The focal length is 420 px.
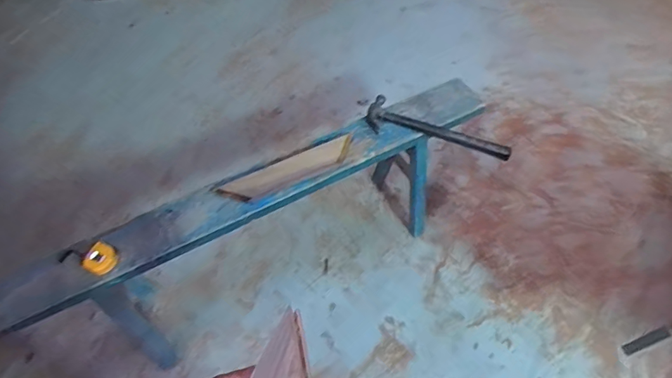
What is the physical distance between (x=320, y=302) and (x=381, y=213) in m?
0.417

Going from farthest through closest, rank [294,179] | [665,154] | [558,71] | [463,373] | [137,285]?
[558,71], [665,154], [137,285], [463,373], [294,179]

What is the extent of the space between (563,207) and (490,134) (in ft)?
1.427

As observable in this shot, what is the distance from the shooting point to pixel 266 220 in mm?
1595

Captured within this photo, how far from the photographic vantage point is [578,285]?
4.806 ft

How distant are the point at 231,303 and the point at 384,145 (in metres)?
0.786

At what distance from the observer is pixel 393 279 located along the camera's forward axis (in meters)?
1.502

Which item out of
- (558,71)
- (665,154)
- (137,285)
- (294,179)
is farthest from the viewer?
(558,71)

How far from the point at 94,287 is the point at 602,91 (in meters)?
2.185

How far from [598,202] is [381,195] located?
2.766ft

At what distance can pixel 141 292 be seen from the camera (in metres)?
1.470

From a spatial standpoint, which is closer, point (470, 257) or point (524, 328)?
point (524, 328)

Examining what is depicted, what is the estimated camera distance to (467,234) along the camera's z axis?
5.249 feet

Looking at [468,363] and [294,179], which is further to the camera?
[468,363]

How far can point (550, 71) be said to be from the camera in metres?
2.047

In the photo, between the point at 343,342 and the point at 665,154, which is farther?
the point at 665,154

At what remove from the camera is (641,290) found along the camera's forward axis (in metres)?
1.431

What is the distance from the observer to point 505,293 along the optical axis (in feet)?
4.738

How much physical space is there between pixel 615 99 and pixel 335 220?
4.791 feet

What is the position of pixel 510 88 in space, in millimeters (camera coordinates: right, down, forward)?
(831, -480, 2022)

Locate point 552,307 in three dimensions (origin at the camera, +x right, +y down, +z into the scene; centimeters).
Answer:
(72.6, 39.9, 141.9)

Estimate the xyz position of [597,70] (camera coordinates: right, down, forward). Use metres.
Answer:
(1.269, -0.577, 2.055)

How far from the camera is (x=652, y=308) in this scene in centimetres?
139.0
